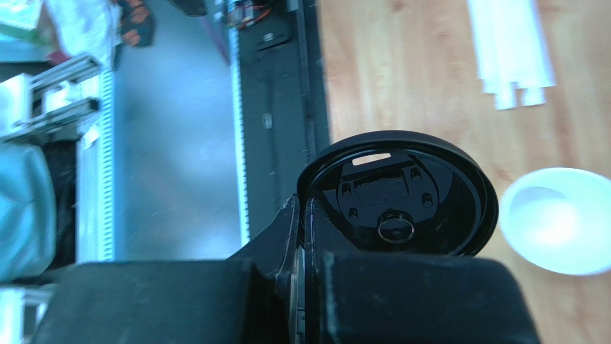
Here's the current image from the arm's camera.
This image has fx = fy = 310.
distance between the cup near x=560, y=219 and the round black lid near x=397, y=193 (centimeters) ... 30.0
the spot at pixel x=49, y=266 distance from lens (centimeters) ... 74.6
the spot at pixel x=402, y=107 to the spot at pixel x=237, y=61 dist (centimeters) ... 29.7
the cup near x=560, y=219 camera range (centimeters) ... 32.9
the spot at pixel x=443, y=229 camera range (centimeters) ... 15.0
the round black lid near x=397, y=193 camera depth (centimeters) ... 14.6
